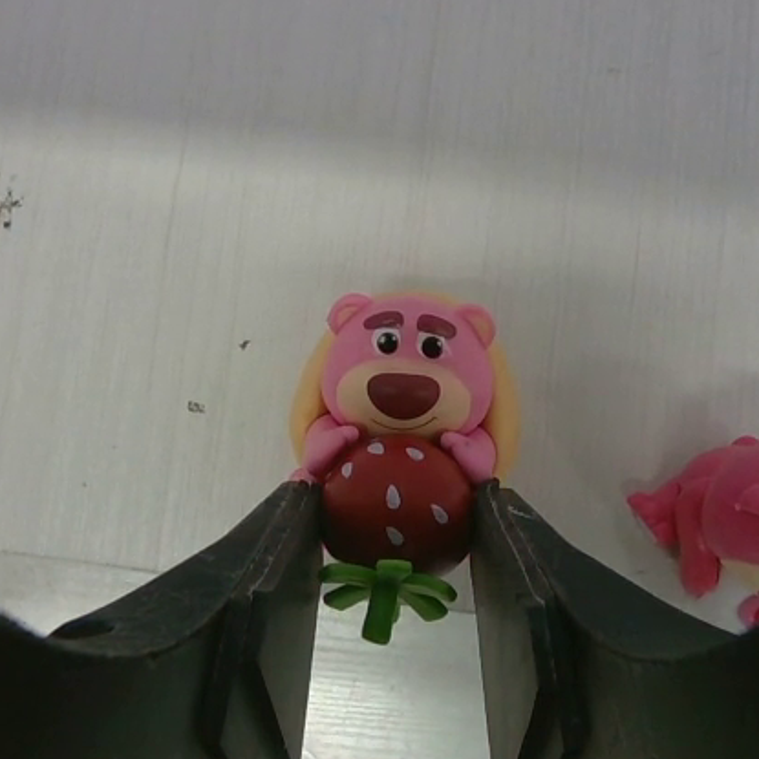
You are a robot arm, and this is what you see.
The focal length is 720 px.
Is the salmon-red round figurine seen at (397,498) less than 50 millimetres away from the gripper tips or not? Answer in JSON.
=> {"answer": true}
